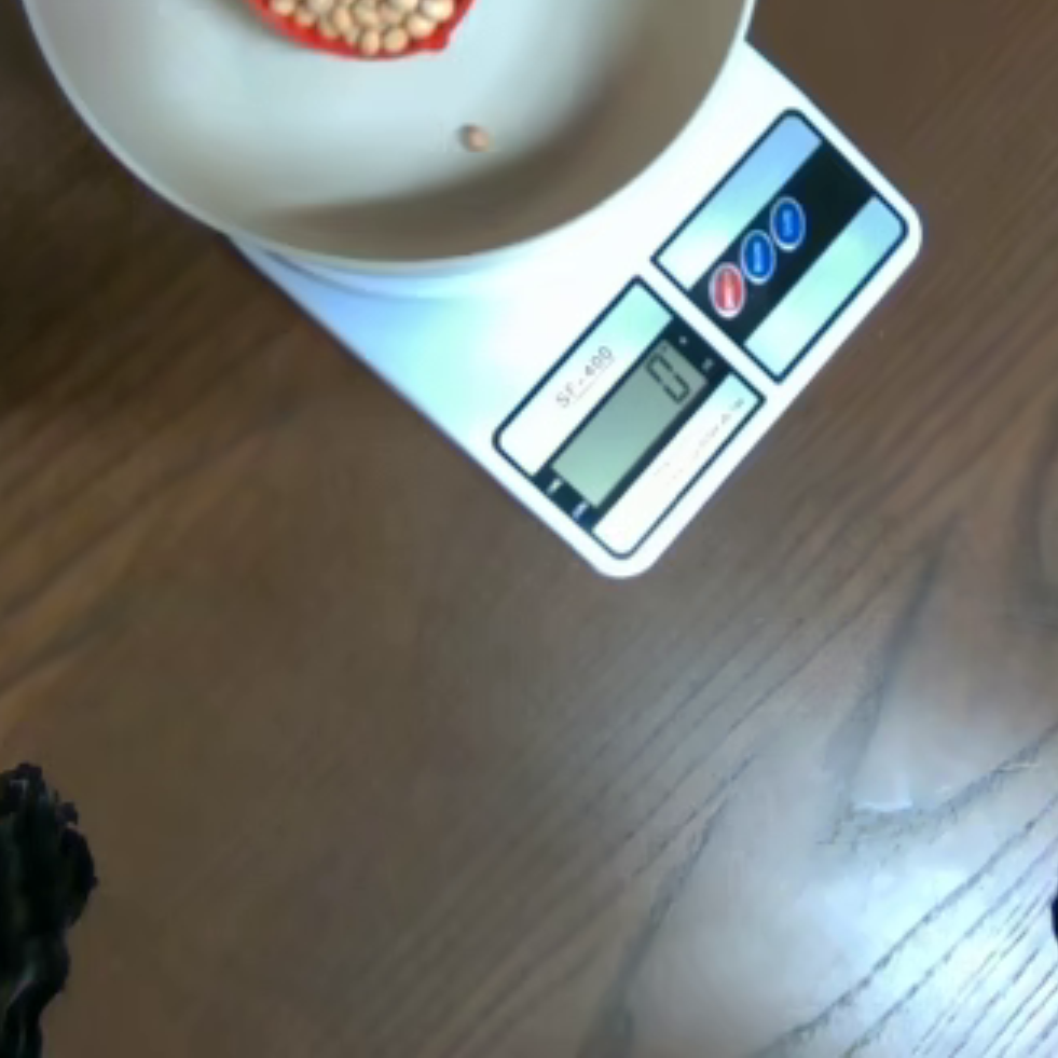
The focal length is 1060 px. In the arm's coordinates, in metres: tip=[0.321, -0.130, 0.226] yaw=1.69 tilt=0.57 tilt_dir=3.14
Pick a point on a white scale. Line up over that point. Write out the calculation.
White scale: pixel (613, 367)
Going straight down, the gripper lands at: (514, 666)
Offset right in the image ≈ 0.027 m
Offset up in the image ≈ 0.089 m
Image right, in the arm's axes = (cos(yaw), sin(yaw)) = (cos(1.69), sin(1.69)) = (-0.119, 0.993)
Image up, in the arm's axes = (-sin(yaw), cos(yaw)) = (-0.993, -0.119)
Move = offset right × image right + offset up × image up = 0.027 × (-0.119, 0.993) + 0.089 × (-0.993, -0.119) = (-0.092, 0.016) m
Goal = tip + move = (0.321, -0.130) + (-0.092, 0.016) = (0.229, -0.114) m
Distance to move = √((-0.092)² + 0.016²) = 0.093 m
Lined up to begin with (within 0.02 m)? 0.093 ≥ 0.02, so no
